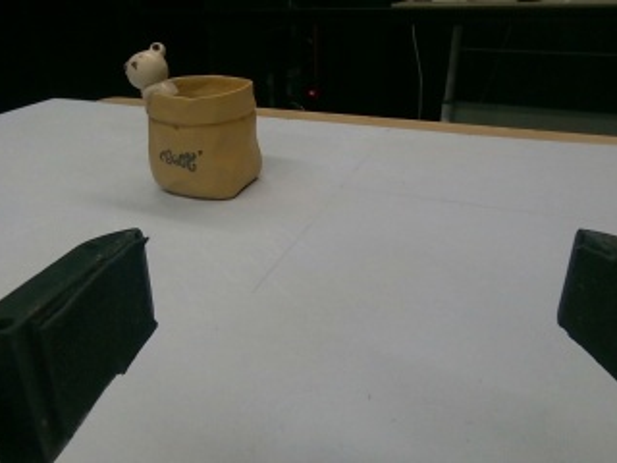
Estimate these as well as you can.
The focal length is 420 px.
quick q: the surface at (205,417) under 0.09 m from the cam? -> No
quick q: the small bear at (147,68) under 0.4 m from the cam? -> Yes
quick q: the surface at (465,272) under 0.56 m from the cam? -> Yes
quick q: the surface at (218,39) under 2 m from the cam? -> Yes
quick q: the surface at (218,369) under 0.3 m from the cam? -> Yes
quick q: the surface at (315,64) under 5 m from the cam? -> Yes
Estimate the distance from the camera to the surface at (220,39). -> 1.435 m
